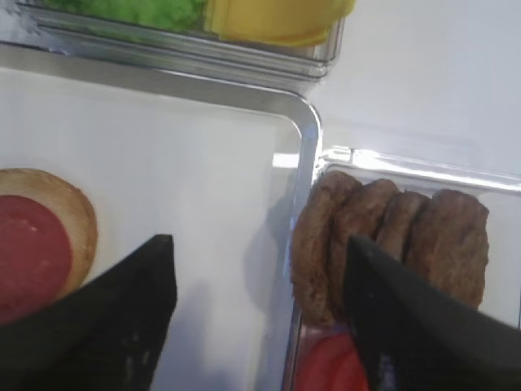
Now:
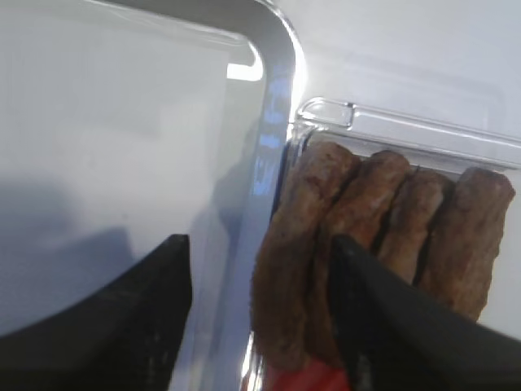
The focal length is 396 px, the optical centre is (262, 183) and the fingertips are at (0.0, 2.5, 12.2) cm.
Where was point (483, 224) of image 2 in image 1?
[448, 220]
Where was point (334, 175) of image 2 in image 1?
[340, 186]
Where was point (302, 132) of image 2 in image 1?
[321, 166]
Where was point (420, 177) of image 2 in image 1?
[404, 194]
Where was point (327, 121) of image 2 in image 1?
[338, 160]
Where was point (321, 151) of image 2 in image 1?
[331, 173]
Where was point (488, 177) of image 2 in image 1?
[453, 193]
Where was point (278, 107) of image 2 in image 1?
[308, 156]
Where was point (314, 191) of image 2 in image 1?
[326, 194]
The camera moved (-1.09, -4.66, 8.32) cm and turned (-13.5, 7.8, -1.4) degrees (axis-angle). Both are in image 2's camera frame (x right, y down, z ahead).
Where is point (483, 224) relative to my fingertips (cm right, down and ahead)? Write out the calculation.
Same point in image 1: (448, 220)
Lens distortion: small
With the camera's turn undone = (448, 220) rotated by (13.5, -7.8, 1.4) degrees = (387, 130)
Shift in x = 387 - 483 = -96 px
Pixels from centre = 387 - 262 = 125 px
Depth = (focal length * move right - pixels from centre * move ahead) / shift = (396 * (-1.09) - 125 * 8.32) / (-96) = (-431.64 - 1040) / (-96) = -1471.64 / (-96) = 15.3 cm
Right of the camera = (x - centre x) * depth / focal length = (483 - 262) * 15.3 / 396 = 8.5 cm
Down from the camera = (y - centre y) * depth / focal length = (224 - 183) * 15.3 / 396 = 1.6 cm
Offset = (right, down, depth) - fingertips = (8.5, 1.6, 15.3) - (0.0, 2.5, 12.2) = (8.5, -0.9, 3.1) cm
Between the fingers? no
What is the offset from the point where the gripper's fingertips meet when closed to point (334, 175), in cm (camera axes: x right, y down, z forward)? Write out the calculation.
Same point in image 1: (340, 186)
Lens distortion: small
With the camera's turn undone = (340, 186) rotated by (13.5, -7.8, 1.4) degrees = (287, 93)
Shift in y = 93 - 175 = -82 px
Pixels from centre = 93 - 183 = -90 px
Depth = (focal length * move down - pixels from centre * move ahead) / shift = (396 * (-4.66) - (-90) * 8.32) / (-82) = (-1845.36 - (-748.8)) / (-82) = -1096.56 / (-82) = 13.4 cm
Right of the camera = (x - centre x) * depth / focal length = (334 - 262) * 13.4 / 396 = 2.4 cm
Down from the camera = (y - centre y) * depth / focal length = (175 - 183) * 13.4 / 396 = -0.3 cm
Offset = (right, down, depth) - fingertips = (2.4, -0.3, 13.4) - (0.0, 2.5, 12.2) = (2.4, -2.8, 1.2) cm
Between the fingers? no
